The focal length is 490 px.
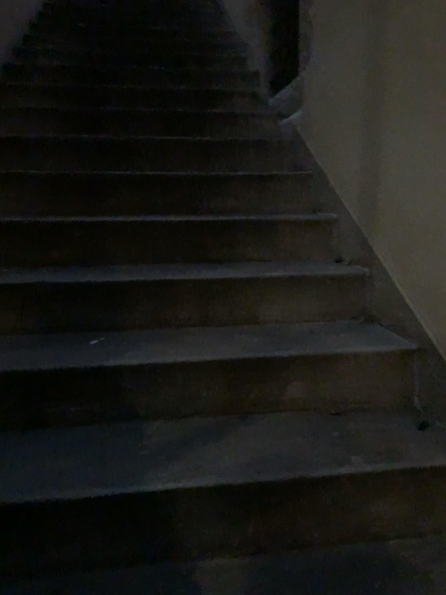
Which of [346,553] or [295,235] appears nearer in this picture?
[346,553]

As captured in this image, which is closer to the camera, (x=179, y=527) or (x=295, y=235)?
(x=179, y=527)

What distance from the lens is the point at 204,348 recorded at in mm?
1452

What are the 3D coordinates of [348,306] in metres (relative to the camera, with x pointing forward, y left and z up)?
(1.74, -0.44, -0.06)

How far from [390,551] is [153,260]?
1240 mm

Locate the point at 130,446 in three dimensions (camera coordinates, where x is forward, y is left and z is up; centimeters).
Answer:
(123, 23, -38)

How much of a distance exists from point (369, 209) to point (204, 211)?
2.29 ft

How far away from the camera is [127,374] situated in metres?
1.34

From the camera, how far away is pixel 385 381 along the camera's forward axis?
57.4 inches

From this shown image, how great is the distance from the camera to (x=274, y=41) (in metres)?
3.26

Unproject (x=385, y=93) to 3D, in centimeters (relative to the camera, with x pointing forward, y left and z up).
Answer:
(159, -52, 63)

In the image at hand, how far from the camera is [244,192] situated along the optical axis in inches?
89.5

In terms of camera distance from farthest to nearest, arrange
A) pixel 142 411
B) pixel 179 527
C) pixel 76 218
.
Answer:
pixel 76 218, pixel 142 411, pixel 179 527

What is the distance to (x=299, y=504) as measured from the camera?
112cm

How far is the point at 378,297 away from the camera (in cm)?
169

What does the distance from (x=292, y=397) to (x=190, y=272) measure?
58 cm

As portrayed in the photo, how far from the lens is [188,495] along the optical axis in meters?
1.07

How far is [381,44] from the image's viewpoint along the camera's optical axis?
1.61 meters

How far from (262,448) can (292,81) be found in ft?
7.01

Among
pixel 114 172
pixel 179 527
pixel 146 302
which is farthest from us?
pixel 114 172

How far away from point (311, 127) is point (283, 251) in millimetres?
743

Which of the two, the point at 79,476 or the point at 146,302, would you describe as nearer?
the point at 79,476

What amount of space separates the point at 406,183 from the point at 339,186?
569 millimetres
